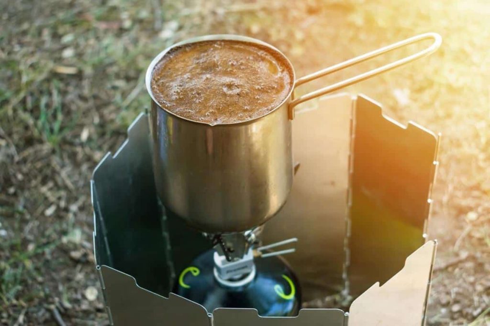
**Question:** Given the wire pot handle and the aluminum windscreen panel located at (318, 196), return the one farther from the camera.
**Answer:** aluminum windscreen panel

